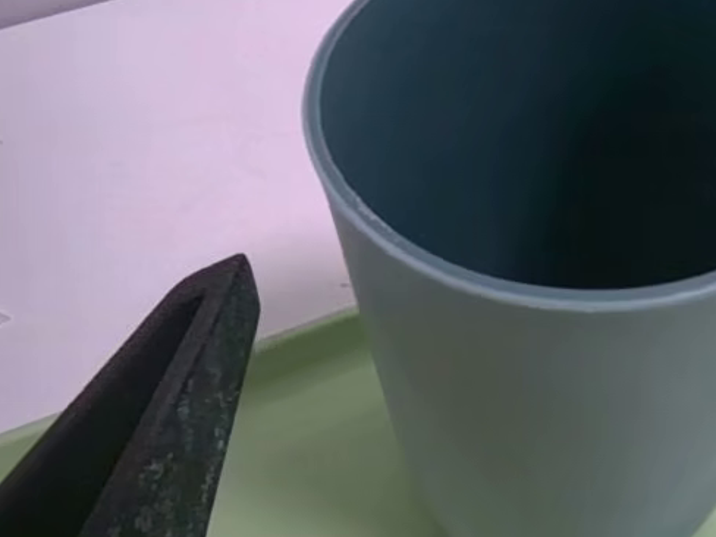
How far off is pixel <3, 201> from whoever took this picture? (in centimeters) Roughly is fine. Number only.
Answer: 28
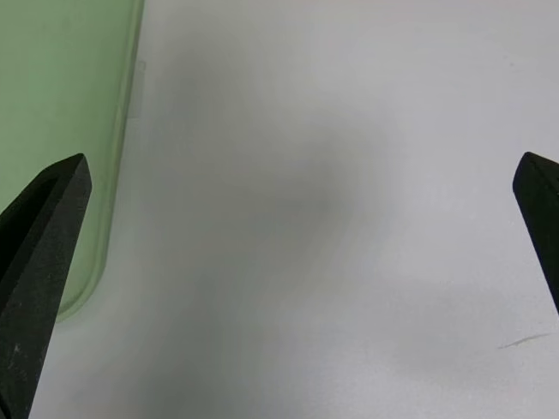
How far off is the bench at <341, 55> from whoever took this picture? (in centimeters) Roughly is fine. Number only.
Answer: 28
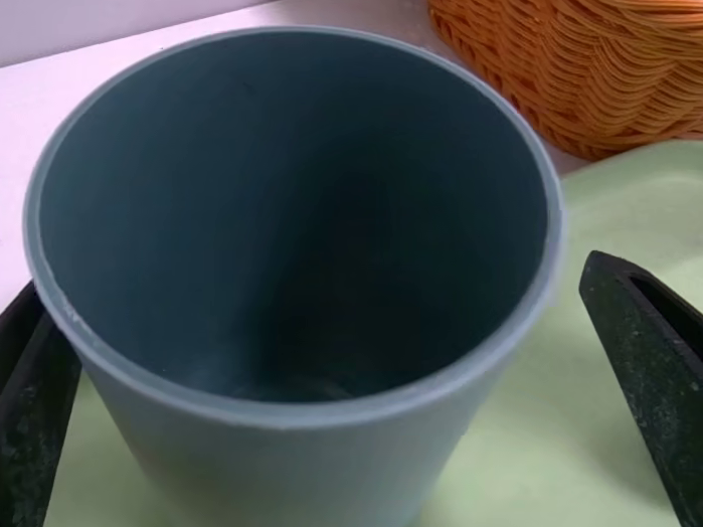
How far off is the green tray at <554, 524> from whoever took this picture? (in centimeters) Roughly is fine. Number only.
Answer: 17
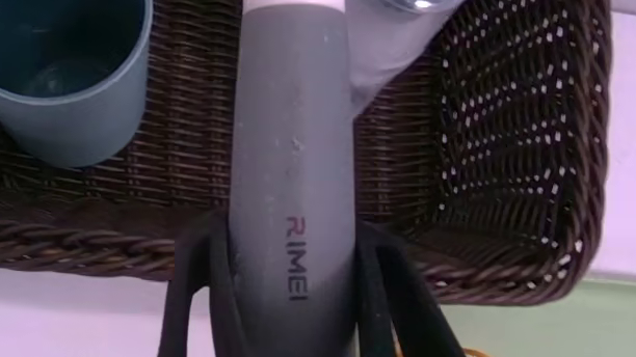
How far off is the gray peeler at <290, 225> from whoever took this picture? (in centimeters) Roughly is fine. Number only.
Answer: 12
